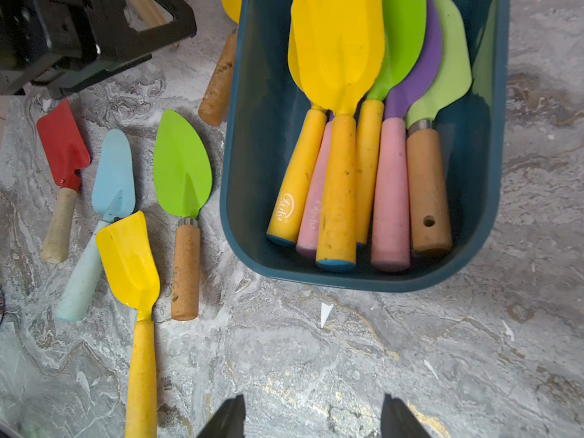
Measure longest side of the cork-brown handle at (431, 237). Tell me briefly.
Answer: Probably 81 mm.
In this image, which is closer: the shovel at (123, 245) or the cork-brown handle at (431, 237)? Tell me briefly.
Answer: Going with the cork-brown handle.
How long would a straight line from the shovel at (123, 245) to the pale blue trowel at (115, 195) be? Answer in a sentence.
Answer: It's about 65 mm.
Would the cork-brown handle at (431, 237) make it through a 11 mm-wide passage? True or false?
Answer: false
How far is the pale blue trowel from where the picture was taken? Tell me briefly.
Answer: Close to 317 mm.
